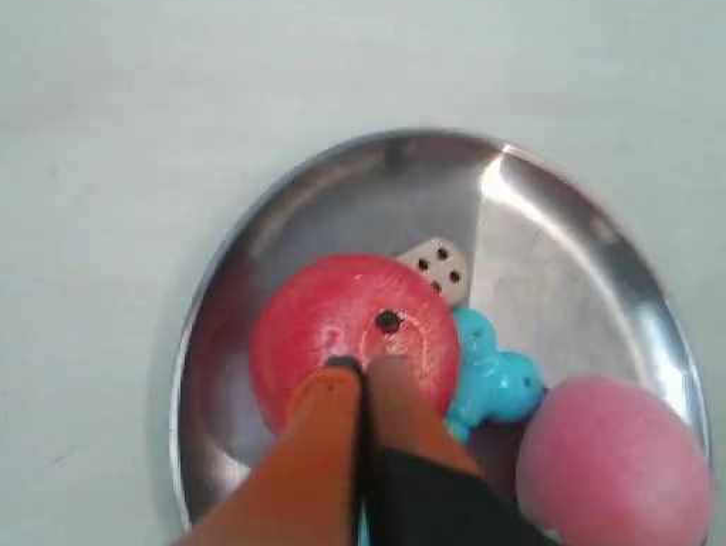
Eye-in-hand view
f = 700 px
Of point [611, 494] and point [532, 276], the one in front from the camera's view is point [611, 494].
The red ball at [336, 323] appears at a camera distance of 10 in.
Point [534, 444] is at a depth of 12 in.
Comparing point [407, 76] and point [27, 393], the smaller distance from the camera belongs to point [27, 393].
